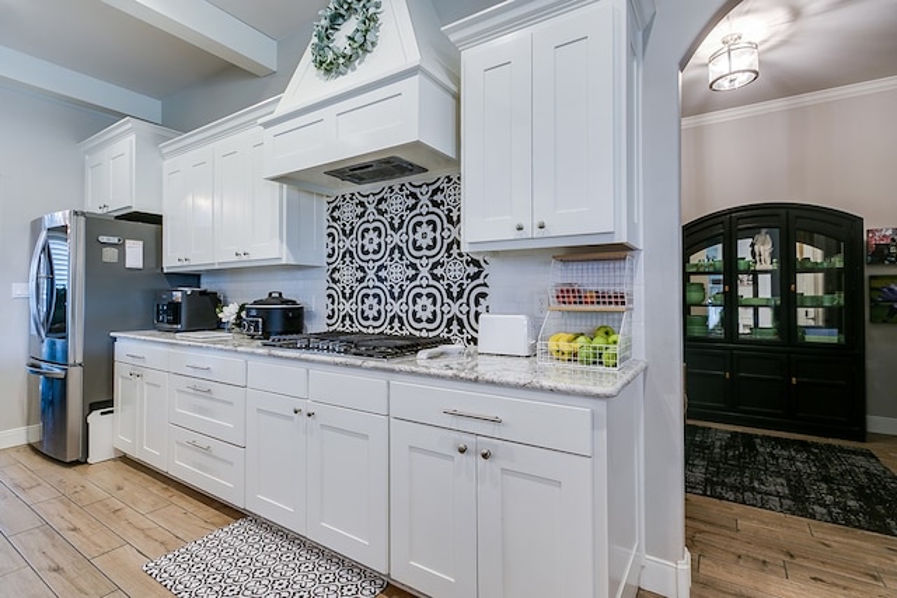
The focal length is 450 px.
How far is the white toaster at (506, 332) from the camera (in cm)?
199.6
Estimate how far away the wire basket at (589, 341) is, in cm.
177.4
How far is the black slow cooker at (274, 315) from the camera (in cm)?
272.3
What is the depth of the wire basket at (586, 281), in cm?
193.9
